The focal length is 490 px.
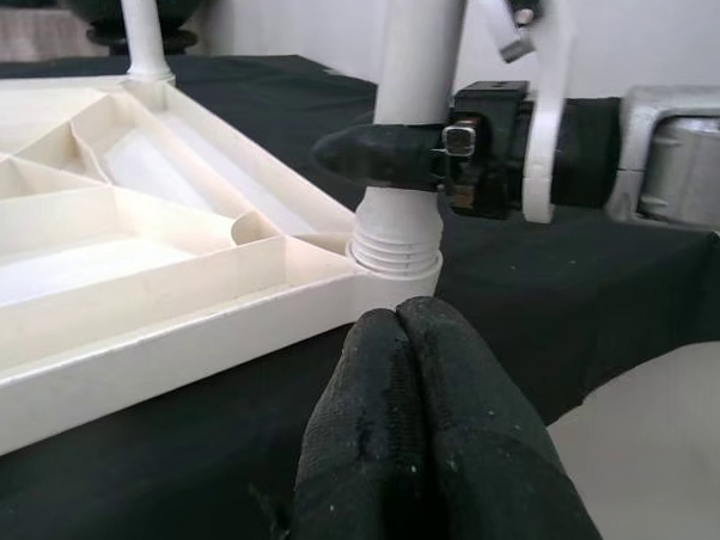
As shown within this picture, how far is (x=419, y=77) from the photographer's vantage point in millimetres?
211

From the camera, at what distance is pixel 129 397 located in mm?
208

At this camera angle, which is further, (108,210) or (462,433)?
(108,210)

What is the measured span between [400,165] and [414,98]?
3.0 centimetres

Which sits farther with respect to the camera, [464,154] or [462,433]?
[464,154]

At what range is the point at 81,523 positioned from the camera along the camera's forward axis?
0.17 meters

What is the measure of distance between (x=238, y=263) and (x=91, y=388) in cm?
8.8

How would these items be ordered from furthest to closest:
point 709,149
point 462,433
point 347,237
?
point 347,237 → point 709,149 → point 462,433

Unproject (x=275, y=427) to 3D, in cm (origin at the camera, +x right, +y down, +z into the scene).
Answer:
(-3.6, 6.8, 21.2)

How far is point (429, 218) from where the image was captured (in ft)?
0.81

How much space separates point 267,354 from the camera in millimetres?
243

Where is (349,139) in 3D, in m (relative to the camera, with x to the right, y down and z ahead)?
(-0.004, -0.059, 0.222)

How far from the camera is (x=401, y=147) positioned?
21.3 cm

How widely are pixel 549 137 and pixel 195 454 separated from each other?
0.19 metres

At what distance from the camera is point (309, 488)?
0.06 metres

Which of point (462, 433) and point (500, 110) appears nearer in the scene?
point (462, 433)

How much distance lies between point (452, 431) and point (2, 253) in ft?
1.03

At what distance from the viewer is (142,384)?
20.8 centimetres

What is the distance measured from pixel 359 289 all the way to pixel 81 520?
0.15 meters

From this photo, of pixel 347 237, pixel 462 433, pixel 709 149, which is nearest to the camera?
pixel 462 433

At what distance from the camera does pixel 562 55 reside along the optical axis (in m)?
0.19

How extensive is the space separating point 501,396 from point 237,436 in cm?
17.1

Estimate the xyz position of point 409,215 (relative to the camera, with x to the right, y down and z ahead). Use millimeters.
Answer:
(24, -26, 238)
